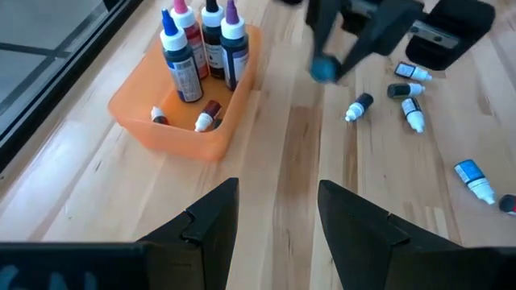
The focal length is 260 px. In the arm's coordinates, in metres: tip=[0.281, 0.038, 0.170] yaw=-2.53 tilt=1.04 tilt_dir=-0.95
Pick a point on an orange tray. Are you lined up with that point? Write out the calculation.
Orange tray: at (147, 89)
Going straight down, the gripper lands at: (275, 283)
Offset right in the image ≈ -0.156 m
Offset up in the image ≈ 0.213 m
Image right, in the arm's axes = (cos(yaw), sin(yaw)) = (cos(-2.53), sin(-2.53)) = (-0.819, -0.574)
Image up, in the arm's axes = (-sin(yaw), cos(yaw)) = (0.574, -0.819)
Move = offset right × image right + offset up × image up = -0.156 × (-0.819, -0.574) + 0.213 × (0.574, -0.819) = (0.250, -0.085) m
Goal = tip + move = (0.281, 0.038) + (0.250, -0.085) = (0.531, -0.047) m
Length of the move = √(0.250² + (-0.085)²) = 0.264 m
Lined up (within 0.02 m)? 0.264 ≥ 0.02, so no
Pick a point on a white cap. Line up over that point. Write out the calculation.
White cap: at (205, 119)
Going straight down, the gripper lands at: (275, 283)
Offset right in the image ≈ -0.081 m
Offset up in the image ≈ 0.175 m
Image right, in the arm's axes = (cos(yaw), sin(yaw)) = (cos(-2.53), sin(-2.53)) = (-0.819, -0.574)
Image up, in the arm's axes = (-sin(yaw), cos(yaw)) = (0.574, -0.819)
Move = offset right × image right + offset up × image up = -0.081 × (-0.819, -0.574) + 0.175 × (0.574, -0.819) = (0.167, -0.097) m
Goal = tip + move = (0.281, 0.038) + (0.167, -0.097) = (0.448, -0.059) m
Length of the move = √(0.167² + (-0.097)²) = 0.193 m
Lined up before the move (within 0.02 m)? 0.193 ≥ 0.02, so no
